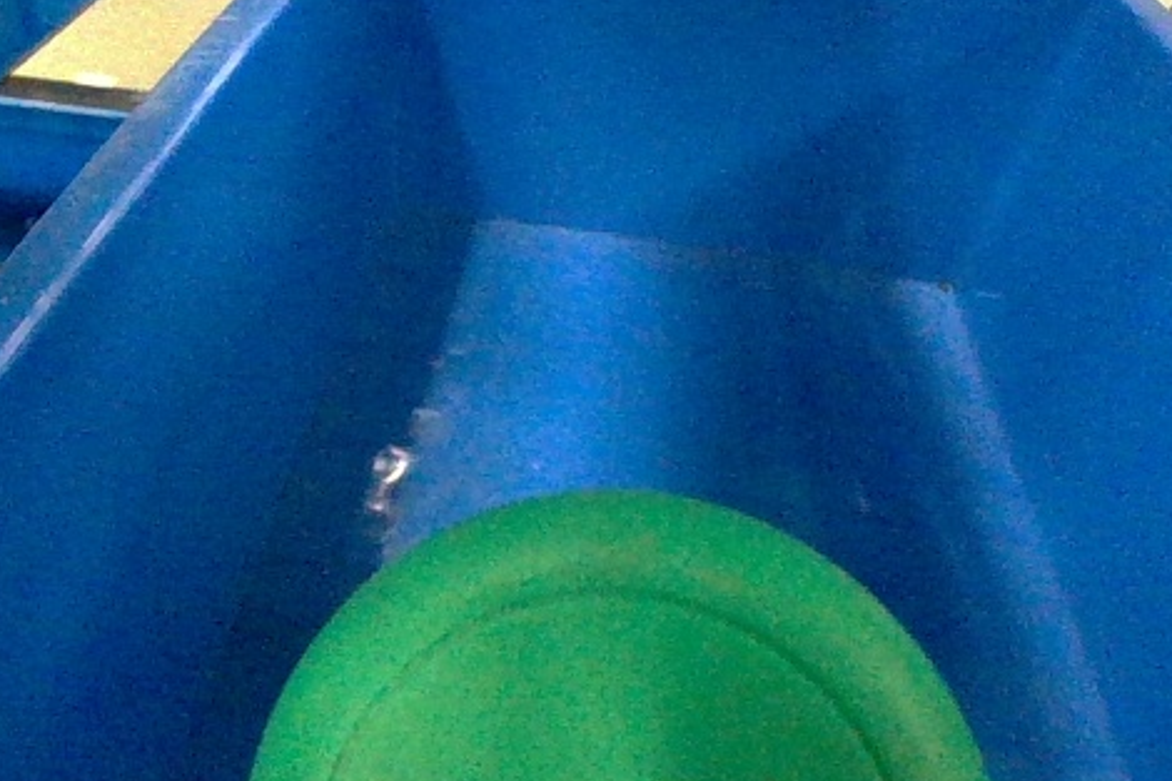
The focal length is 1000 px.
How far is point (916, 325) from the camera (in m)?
0.513
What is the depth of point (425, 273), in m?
0.502
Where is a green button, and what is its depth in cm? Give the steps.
Location: (622, 757)
Endpoints: (263, 742), (973, 742)
Span in pixels = 973 - 263 = 710 px
Real span ≈ 4.9 cm
Distance = focal length · real span / span in pixels = 1000 · 4.9 / 710 = 6.9 cm
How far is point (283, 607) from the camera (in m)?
0.353
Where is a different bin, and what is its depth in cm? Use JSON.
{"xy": [3, 422], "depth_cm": 18.9}
